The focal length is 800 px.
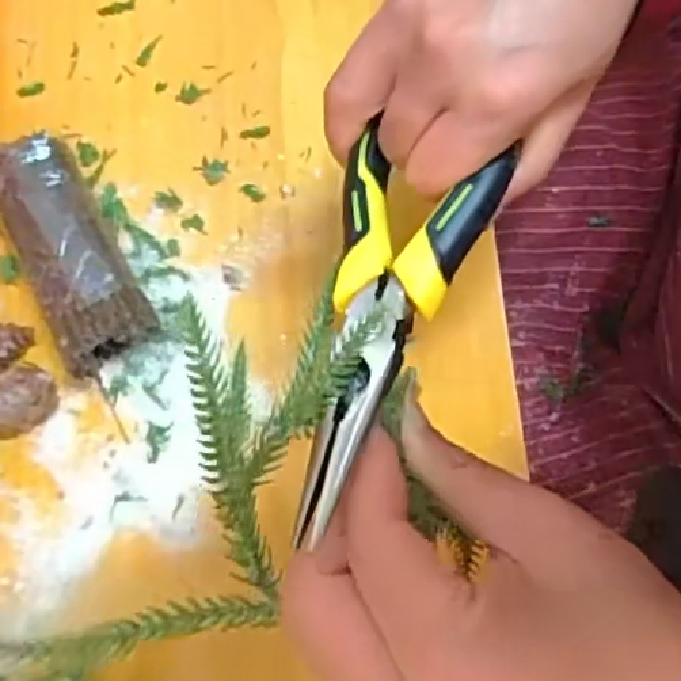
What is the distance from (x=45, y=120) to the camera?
403 mm

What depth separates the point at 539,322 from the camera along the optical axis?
436 mm

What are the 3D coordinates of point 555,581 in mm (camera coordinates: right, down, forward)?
(54, 59, 204)

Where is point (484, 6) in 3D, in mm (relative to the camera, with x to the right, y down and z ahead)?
(40, -95, 213)

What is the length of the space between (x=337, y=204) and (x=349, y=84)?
133 millimetres

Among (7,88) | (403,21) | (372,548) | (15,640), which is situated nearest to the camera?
(372,548)

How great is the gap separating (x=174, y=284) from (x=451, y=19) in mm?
208

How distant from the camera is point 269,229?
38.2 cm

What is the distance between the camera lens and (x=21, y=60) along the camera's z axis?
0.412 meters

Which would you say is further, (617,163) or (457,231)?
(617,163)

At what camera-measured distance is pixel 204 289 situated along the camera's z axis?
38.2 cm

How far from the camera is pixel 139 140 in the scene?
39.7cm

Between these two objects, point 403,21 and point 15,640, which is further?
point 15,640

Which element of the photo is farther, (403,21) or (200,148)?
(200,148)

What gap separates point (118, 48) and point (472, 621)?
332mm

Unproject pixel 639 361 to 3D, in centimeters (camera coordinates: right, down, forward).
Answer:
(16.7, 1.3, 43.4)

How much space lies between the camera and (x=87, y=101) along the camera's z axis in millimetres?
404

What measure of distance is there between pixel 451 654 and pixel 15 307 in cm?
27.9

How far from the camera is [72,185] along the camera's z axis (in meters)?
0.381

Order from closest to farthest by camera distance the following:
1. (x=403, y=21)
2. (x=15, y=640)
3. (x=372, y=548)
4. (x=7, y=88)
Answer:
(x=372, y=548)
(x=403, y=21)
(x=15, y=640)
(x=7, y=88)

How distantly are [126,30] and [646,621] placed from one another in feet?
1.164

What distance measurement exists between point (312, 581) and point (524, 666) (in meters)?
0.054

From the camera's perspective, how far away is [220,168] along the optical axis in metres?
0.389
